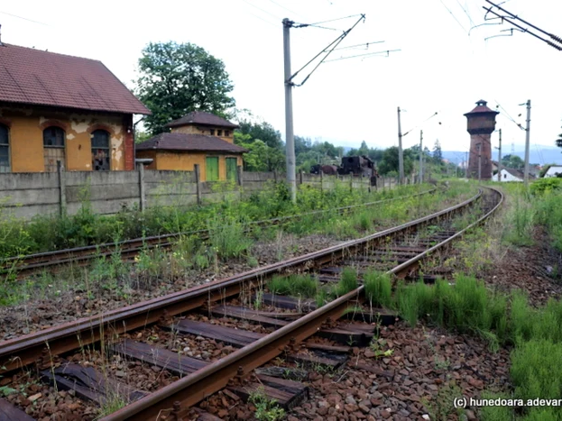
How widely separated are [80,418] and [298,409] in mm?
1523

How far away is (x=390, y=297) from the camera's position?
5760mm

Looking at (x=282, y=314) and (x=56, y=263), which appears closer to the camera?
(x=282, y=314)

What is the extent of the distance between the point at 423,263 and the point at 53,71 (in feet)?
75.7

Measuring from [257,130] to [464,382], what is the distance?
243 feet

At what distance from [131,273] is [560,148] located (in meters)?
70.8

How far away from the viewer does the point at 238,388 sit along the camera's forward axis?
3649 millimetres

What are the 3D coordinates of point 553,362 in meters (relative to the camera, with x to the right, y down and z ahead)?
(2.27, 1.27, 3.82)

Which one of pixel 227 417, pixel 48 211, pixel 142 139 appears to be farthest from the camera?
pixel 142 139

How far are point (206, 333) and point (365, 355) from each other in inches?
65.2

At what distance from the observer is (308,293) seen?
6.27 m

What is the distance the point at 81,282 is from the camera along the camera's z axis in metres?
7.05

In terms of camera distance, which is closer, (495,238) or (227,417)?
(227,417)

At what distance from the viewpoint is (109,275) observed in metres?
7.26

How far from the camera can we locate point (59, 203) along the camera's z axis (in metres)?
12.2

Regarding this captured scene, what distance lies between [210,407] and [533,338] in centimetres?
316

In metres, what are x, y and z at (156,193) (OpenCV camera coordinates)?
(-3.82, -0.53, 14.18)

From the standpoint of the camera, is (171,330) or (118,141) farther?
(118,141)

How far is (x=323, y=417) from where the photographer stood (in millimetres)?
3291

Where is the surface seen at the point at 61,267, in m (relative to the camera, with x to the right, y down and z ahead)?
(-3.92, 1.02, 8.26)

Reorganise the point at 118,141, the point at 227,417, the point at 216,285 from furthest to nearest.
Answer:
the point at 118,141, the point at 216,285, the point at 227,417

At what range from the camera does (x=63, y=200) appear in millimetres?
12212

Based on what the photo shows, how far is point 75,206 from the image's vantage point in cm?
1261
